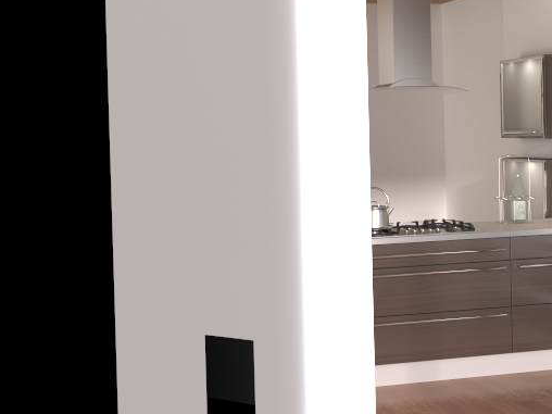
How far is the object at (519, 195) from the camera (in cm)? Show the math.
Endpoints: (517, 175), (520, 220)
Real size ≈ 30.3 cm
Size in the image = √((520 − 517)² + (220 − 175)²) = 45 px
Focal length ≈ 960 px
Depth = focal length × real size ÷ size in the image = 960 × 30.3 ÷ 45 = 646.4 cm
